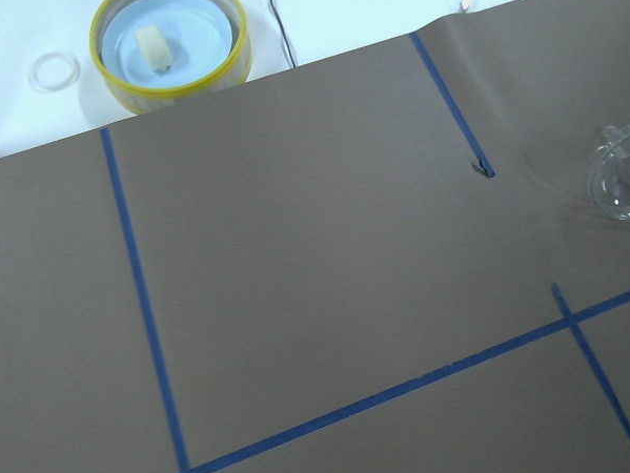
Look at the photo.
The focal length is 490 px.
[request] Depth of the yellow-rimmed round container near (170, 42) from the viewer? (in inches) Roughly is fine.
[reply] 24
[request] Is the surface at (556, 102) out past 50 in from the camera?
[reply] no
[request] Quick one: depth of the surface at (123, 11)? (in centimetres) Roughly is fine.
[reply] 60
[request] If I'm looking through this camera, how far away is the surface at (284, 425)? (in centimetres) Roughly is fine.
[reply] 45
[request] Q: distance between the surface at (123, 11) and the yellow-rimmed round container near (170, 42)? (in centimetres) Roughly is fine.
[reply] 7
